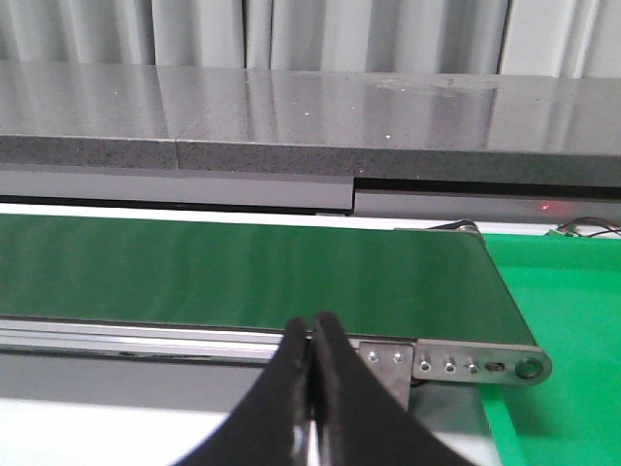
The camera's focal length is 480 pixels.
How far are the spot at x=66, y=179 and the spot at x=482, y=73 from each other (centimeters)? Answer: roughly 94.7cm
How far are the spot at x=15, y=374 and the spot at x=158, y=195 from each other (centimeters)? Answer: roughly 30.8cm
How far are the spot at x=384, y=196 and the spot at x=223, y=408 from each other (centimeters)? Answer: roughly 35.8cm
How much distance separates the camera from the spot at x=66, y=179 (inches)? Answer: roughly 24.6in
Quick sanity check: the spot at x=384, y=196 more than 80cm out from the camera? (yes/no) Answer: no
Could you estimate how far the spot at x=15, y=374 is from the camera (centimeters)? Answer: roughly 35.8cm
